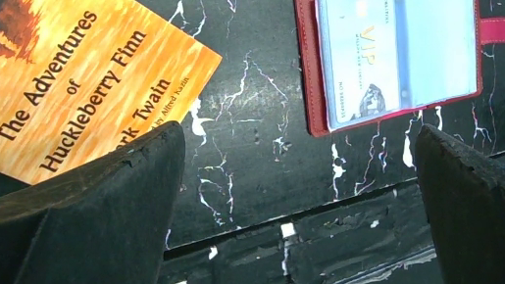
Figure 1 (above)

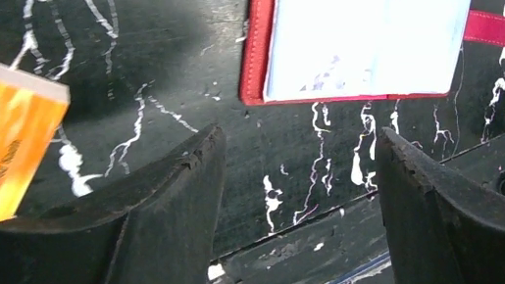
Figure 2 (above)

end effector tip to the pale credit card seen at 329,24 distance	9.5 cm.
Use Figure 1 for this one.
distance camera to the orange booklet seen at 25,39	19.9 cm.
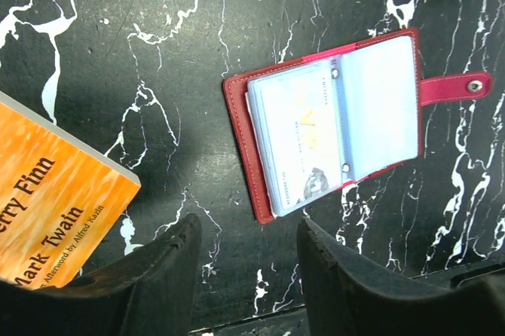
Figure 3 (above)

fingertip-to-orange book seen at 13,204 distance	11.3 cm.
